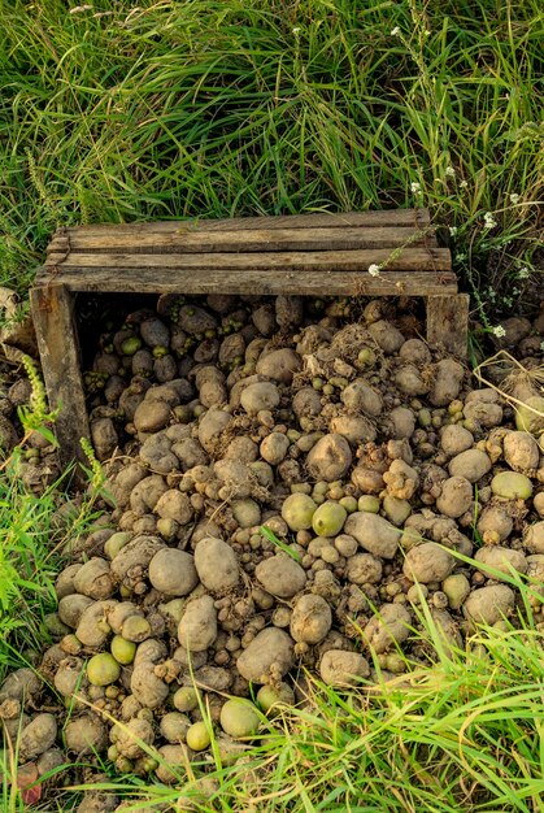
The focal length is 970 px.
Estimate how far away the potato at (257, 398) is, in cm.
284.8
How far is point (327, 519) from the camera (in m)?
2.596
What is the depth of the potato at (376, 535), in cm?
257.6
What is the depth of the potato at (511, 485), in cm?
266.0
